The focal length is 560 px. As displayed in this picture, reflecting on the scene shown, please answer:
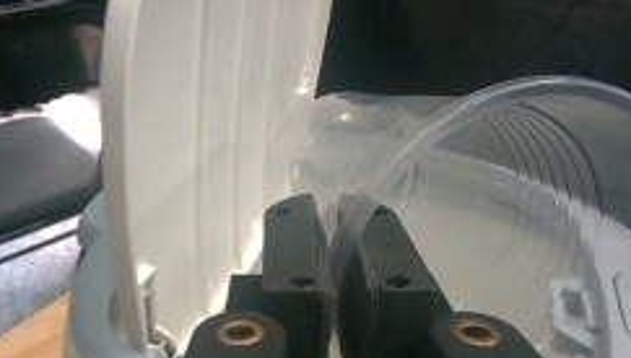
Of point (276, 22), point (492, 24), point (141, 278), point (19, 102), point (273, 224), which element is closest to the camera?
point (273, 224)

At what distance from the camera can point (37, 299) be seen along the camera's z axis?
1.283 meters

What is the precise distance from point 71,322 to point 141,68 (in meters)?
0.095

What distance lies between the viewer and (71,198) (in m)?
0.963

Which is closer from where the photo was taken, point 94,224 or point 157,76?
point 157,76

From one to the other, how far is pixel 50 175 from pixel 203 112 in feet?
3.110

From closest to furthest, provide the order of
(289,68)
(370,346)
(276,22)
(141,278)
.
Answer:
(370,346) → (141,278) → (276,22) → (289,68)

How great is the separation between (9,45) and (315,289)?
0.829 metres

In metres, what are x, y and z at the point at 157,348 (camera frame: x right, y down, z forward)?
(-0.045, 0.048, 0.153)

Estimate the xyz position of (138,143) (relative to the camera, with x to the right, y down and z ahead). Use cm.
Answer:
(-3.8, -0.8, 12.0)

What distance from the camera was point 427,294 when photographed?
8.1 centimetres

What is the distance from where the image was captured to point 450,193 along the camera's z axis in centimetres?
19.7

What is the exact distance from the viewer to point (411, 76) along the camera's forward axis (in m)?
1.361

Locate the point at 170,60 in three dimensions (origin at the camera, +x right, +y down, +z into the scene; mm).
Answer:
(-34, -27, 130)

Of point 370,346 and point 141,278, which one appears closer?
point 370,346

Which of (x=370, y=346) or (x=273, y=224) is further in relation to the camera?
(x=273, y=224)

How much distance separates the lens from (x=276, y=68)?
225mm

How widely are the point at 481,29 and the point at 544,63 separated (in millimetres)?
146

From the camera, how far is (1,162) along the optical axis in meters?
1.016

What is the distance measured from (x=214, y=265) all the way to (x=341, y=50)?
1.272 meters

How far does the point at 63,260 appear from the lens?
1405 millimetres

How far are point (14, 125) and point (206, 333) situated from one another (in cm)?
125.3

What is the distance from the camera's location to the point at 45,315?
0.488 meters
